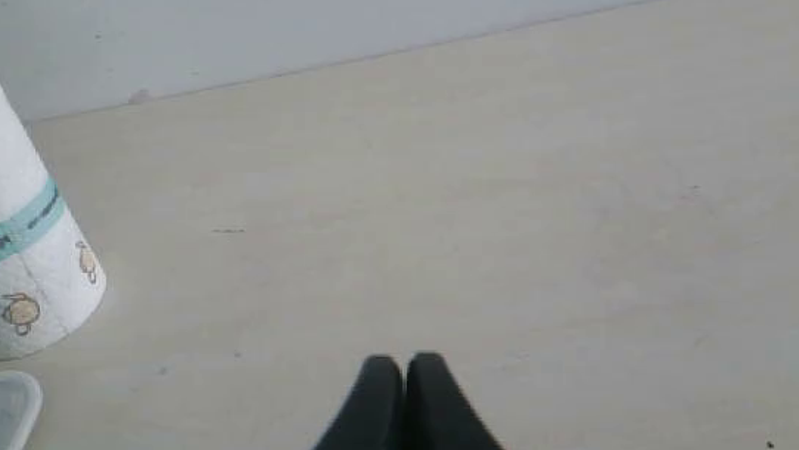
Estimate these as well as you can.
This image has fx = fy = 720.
What side-to-side motion aligns the claw with the paper towel roll at (22,279)?
[A] 206 millimeters to the right
[B] 206 millimeters to the left
Answer: B
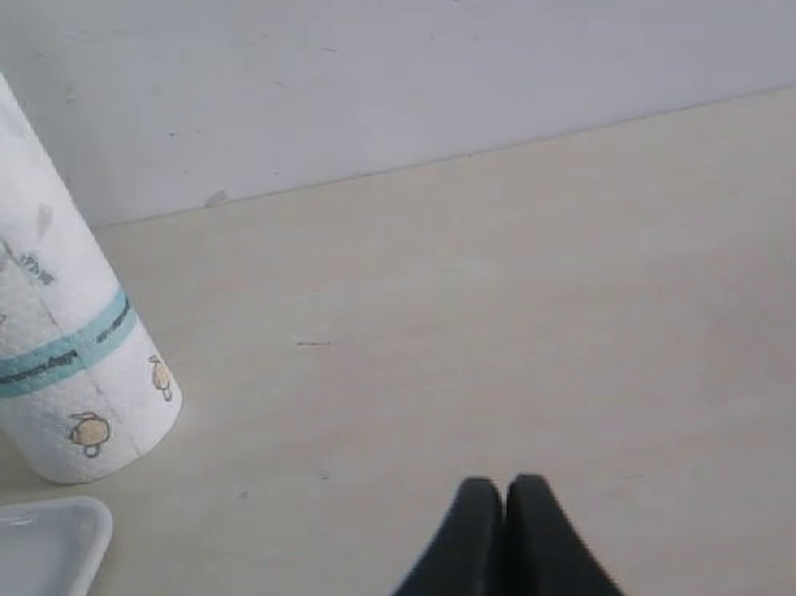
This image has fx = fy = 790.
What side-to-side motion aligns the claw with the paper towel roll at (90,395)?
[A] 205 millimeters to the left
[B] 205 millimeters to the right
Answer: A
